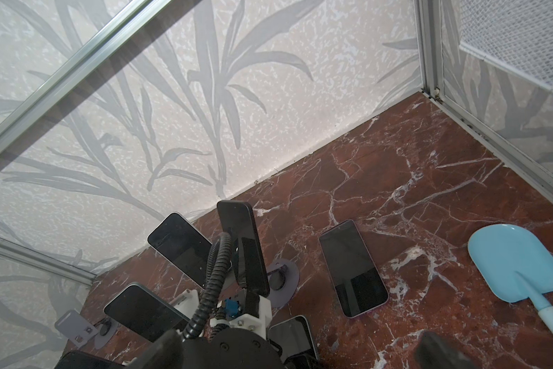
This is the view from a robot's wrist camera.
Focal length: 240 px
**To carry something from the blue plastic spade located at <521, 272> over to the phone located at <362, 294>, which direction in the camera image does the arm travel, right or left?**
left

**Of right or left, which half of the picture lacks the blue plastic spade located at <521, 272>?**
left

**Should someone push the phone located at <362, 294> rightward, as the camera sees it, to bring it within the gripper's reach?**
no

